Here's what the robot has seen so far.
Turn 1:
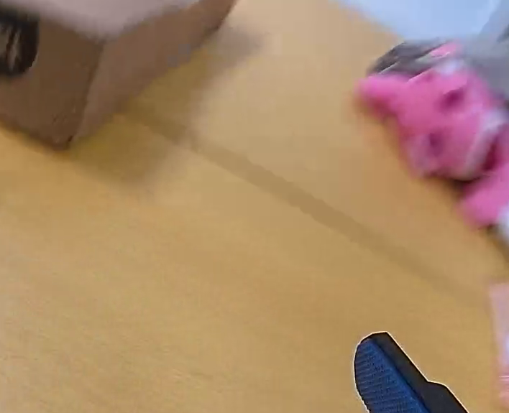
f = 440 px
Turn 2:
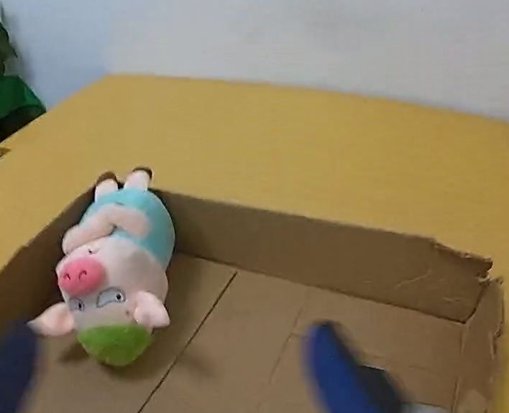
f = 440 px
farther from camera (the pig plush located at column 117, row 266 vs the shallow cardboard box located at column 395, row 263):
The shallow cardboard box.
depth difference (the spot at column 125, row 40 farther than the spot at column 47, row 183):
13.6 inches.
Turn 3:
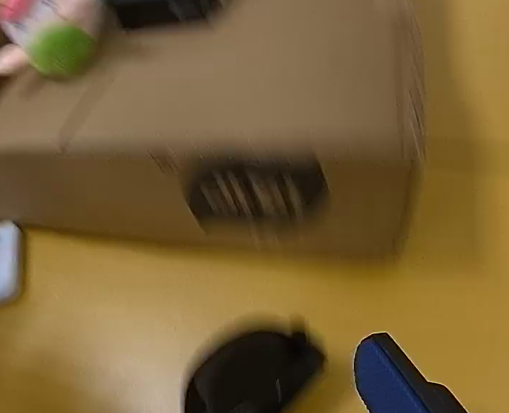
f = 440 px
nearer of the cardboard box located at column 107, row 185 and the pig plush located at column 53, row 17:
The cardboard box.
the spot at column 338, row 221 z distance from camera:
7.8 inches.
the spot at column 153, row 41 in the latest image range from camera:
15.6 inches.
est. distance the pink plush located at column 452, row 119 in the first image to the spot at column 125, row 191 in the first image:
14.9 inches.
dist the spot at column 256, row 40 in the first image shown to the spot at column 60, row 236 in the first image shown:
17.0 inches.
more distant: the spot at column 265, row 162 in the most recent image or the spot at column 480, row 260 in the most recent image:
The spot at column 480, row 260 in the most recent image.
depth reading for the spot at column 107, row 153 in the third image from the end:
12.1 inches.
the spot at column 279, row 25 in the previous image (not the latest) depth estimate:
33.7 inches.
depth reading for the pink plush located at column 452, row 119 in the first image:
18.6 inches.
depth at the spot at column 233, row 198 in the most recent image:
8.0 inches.
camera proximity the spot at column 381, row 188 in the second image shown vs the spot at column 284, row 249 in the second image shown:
The spot at column 284, row 249 in the second image shown.
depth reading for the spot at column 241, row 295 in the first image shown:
11.0 inches.
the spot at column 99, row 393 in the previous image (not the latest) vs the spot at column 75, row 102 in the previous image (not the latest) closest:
The spot at column 99, row 393 in the previous image (not the latest).
